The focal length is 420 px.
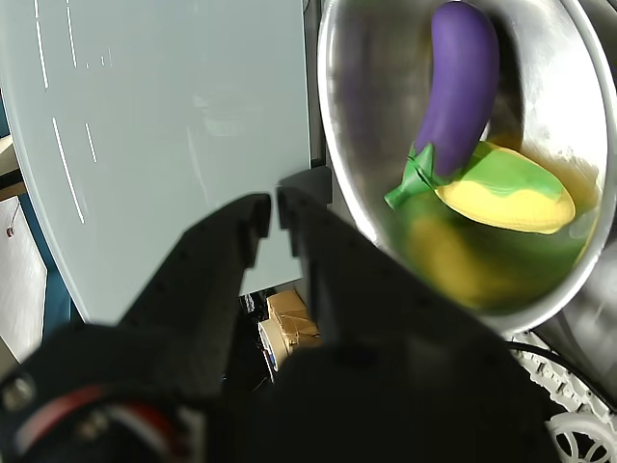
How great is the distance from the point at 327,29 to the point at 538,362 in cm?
27.7

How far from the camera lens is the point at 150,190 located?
47.1cm

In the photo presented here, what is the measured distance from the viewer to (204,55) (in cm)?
41.7

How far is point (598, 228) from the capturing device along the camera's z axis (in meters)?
0.11

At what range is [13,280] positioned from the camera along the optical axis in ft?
10.88

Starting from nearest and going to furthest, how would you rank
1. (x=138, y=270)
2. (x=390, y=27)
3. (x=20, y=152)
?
(x=390, y=27) → (x=20, y=152) → (x=138, y=270)

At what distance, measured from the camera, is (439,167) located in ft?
0.75

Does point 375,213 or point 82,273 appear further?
point 82,273

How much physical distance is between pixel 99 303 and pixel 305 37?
44.2 centimetres

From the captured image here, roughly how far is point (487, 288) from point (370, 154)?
0.416 feet

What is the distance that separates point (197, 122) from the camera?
0.45m

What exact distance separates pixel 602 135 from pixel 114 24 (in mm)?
444

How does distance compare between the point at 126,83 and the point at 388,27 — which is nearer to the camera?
the point at 388,27

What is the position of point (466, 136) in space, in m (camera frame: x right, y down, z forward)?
(0.097, -0.057, 0.221)

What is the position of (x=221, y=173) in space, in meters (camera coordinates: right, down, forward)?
(-0.094, -0.074, 0.497)

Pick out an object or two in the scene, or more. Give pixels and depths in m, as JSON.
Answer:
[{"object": "yellow-and-green toy vegetable", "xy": [506, 189], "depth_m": 0.209}, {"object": "brinjal", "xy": [454, 85], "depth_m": 0.214}]

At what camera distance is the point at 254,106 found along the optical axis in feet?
1.54

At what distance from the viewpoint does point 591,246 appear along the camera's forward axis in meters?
0.11
